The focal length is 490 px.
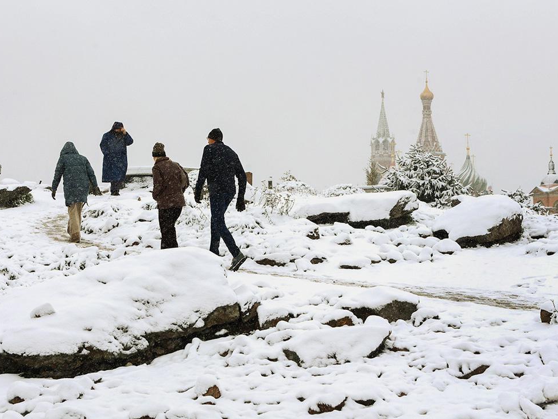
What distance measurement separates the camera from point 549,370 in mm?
3767

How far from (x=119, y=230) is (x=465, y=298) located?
7.30 meters

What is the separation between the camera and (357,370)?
4.08 meters

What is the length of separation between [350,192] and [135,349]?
56.9ft

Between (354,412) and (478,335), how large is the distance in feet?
6.09

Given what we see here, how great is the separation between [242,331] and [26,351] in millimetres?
1982

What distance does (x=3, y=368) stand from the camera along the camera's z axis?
421cm

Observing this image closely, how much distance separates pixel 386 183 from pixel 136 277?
481 inches

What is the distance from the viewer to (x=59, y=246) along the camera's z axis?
889 centimetres

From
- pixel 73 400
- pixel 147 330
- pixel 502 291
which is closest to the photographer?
pixel 73 400

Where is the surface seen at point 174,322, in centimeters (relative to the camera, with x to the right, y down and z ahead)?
(-100, 107, 470)

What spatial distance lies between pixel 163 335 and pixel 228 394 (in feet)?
3.86

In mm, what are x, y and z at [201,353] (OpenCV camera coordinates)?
(-729, 1347, 4622)

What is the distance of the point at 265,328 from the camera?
16.5 feet

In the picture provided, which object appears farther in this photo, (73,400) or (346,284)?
(346,284)

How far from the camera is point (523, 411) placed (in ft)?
10.6

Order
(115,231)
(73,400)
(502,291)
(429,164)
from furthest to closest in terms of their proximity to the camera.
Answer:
(429,164) > (115,231) > (502,291) > (73,400)

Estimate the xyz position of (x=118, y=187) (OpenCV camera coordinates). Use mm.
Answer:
(-4929, -670, 15177)

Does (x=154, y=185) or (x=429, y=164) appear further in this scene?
(x=429, y=164)

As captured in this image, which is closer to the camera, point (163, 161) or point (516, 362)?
point (516, 362)

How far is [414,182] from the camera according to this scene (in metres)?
15.1

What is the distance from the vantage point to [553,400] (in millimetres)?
3369

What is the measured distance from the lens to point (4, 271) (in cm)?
725
